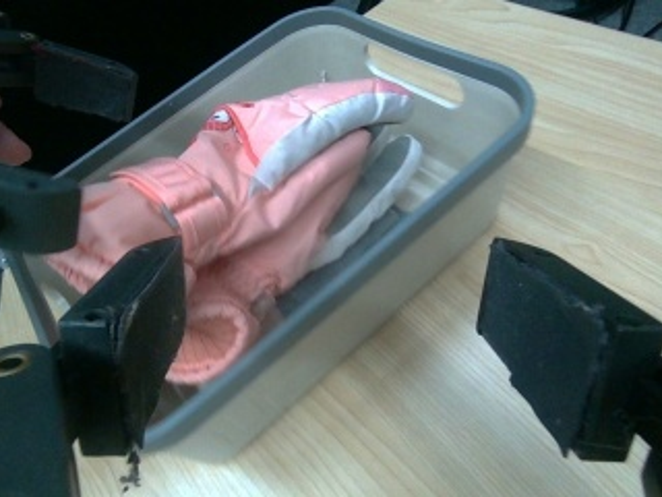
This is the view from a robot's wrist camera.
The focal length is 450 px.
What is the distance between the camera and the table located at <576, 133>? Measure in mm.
It's 324 millimetres away.
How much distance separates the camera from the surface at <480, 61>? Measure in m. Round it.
Close to 0.25 metres.
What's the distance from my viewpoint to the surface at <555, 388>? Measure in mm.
About 80 millimetres from the camera.
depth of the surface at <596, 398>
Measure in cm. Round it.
Close to 7 centimetres.
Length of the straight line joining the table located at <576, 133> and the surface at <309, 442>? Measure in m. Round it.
Straight line: 0.27 metres.
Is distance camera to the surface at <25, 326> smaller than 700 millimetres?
Yes.
